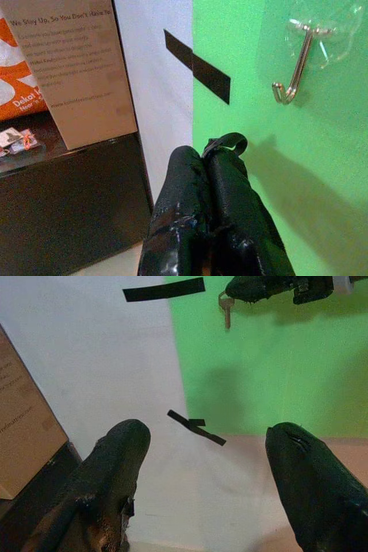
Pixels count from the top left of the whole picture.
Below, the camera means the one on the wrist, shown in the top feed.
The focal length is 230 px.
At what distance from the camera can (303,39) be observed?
85 millimetres

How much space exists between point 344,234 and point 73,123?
50.8 centimetres

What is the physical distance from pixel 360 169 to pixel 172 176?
0.211 ft

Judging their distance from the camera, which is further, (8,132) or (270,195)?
(8,132)

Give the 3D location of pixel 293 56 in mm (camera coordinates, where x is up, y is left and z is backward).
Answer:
(31, -43, -91)

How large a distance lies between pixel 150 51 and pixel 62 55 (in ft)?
0.729

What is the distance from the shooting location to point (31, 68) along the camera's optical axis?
16.15 inches

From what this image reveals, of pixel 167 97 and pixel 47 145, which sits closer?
pixel 167 97

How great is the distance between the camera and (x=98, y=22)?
1.344 ft

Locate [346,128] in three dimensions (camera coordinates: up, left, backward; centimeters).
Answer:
(0.2, -5.6, -7.9)

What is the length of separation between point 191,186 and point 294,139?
61mm

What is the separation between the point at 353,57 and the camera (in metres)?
0.072

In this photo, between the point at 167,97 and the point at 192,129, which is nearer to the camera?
the point at 192,129

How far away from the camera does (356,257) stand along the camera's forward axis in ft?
0.295

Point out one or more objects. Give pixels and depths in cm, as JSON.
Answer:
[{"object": "metal hook", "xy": [295, 76], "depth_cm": 8.6}]

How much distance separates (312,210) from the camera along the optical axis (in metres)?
0.104

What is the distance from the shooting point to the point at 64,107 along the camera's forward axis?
0.470 m

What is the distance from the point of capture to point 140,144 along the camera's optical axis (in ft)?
1.987
